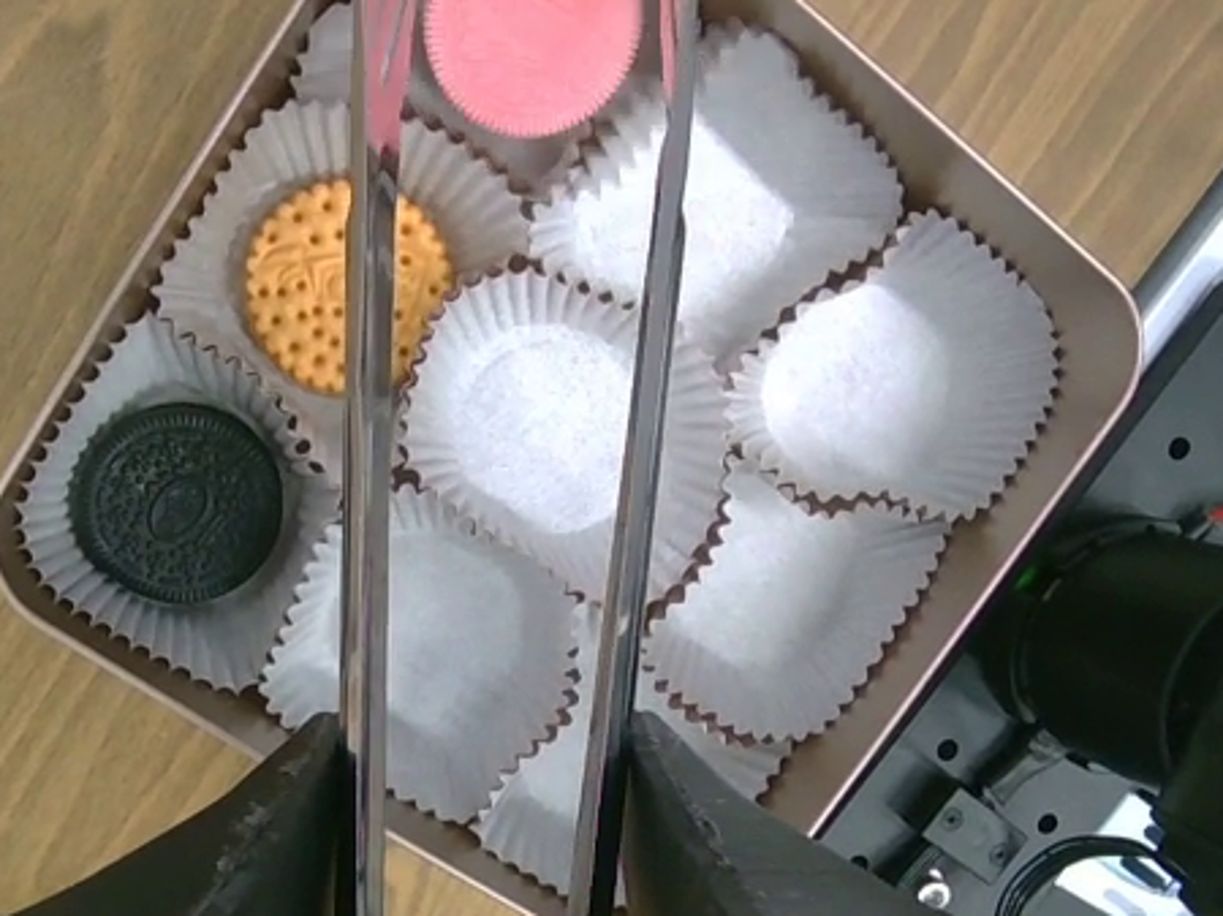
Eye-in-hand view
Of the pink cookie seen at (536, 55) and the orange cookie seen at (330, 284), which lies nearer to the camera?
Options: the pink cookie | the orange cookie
the pink cookie
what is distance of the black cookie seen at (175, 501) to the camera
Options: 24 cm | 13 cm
24 cm
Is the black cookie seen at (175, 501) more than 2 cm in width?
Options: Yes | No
Yes
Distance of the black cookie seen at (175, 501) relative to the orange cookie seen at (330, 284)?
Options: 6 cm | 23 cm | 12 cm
6 cm
